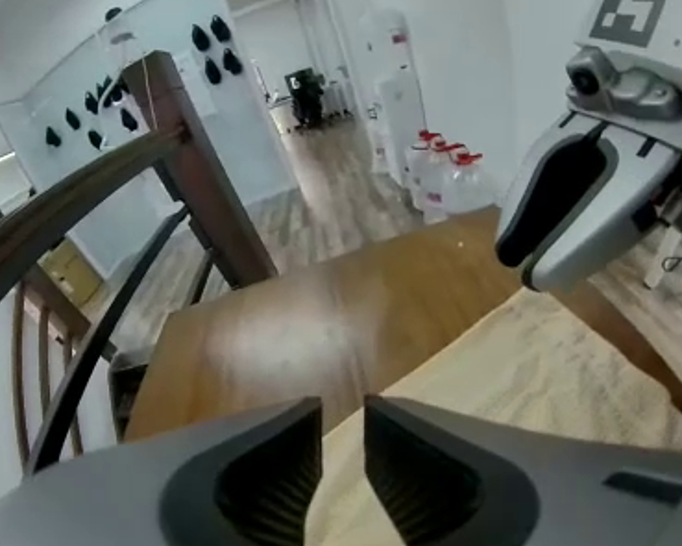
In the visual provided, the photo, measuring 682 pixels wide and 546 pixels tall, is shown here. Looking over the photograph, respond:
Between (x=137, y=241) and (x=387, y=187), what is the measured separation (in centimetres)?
300.4

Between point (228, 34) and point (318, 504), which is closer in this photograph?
point (318, 504)

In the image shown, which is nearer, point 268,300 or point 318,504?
point 318,504

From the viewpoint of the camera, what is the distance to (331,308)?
353 millimetres

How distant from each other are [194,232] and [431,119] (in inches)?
70.91

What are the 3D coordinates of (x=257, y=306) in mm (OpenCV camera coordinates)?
(-122, 49, 400)

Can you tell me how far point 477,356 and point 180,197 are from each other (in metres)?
0.864

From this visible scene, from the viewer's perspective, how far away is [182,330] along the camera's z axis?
0.411 metres

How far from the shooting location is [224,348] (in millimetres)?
353

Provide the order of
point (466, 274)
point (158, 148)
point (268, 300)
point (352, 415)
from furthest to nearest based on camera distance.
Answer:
point (158, 148) > point (268, 300) > point (466, 274) > point (352, 415)

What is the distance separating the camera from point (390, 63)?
1.671 meters

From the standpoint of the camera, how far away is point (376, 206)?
2248mm

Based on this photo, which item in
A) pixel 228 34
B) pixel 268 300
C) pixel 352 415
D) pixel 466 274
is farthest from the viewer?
pixel 228 34

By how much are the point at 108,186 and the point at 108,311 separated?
0.266 m

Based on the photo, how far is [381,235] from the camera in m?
1.923

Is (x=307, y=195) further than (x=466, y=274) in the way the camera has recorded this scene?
Yes

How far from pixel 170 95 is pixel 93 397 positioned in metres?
1.880

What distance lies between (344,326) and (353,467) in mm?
154

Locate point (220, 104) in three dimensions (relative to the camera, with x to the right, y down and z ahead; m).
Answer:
(-1.206, -1.685, 2.415)

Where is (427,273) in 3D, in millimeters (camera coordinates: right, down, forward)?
(111, 0, 349)

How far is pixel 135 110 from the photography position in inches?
88.31

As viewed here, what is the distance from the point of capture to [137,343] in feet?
5.894

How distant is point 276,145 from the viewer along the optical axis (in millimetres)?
2781
